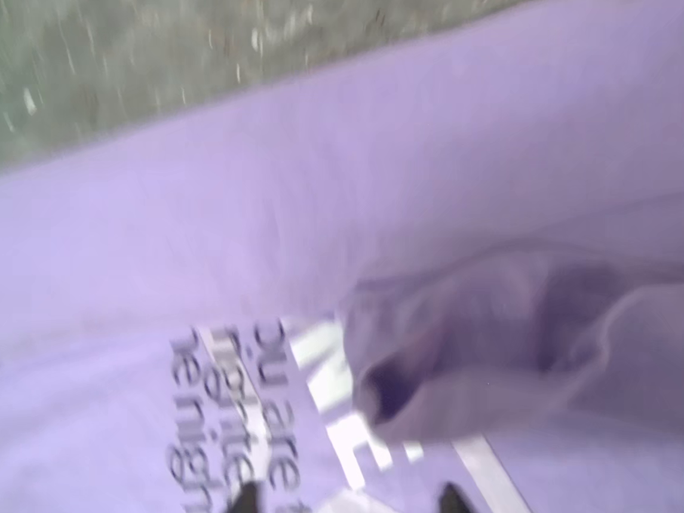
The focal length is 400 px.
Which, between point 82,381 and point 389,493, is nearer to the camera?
point 389,493

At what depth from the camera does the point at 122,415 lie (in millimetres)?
187

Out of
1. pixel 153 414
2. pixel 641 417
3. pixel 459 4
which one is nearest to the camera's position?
pixel 641 417

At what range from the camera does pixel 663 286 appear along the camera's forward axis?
13.4 centimetres

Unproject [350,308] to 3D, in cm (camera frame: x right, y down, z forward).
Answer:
(0.3, 2.0, 16.2)

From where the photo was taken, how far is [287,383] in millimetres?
166

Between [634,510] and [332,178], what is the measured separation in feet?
0.512

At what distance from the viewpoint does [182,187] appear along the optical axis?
189 mm

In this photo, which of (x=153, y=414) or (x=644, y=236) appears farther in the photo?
(x=153, y=414)

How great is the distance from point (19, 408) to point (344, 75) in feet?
0.720

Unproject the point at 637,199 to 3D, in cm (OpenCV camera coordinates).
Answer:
(10.3, -1.9, 13.8)

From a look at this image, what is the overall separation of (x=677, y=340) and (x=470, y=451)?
0.078m

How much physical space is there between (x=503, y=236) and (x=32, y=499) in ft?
0.814

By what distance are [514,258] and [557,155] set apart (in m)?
0.039

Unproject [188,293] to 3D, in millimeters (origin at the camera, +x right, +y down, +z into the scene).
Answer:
(-69, 16, 183)

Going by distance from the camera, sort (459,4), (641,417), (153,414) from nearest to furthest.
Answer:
(641,417) < (459,4) < (153,414)

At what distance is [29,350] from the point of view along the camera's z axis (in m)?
0.204

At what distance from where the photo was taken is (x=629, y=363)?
13.4cm

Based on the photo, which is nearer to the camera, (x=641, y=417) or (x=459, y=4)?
(x=641, y=417)

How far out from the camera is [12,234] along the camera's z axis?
0.215 m

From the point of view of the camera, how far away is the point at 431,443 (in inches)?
5.86

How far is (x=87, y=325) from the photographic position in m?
0.196

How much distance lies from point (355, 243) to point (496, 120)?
0.230ft
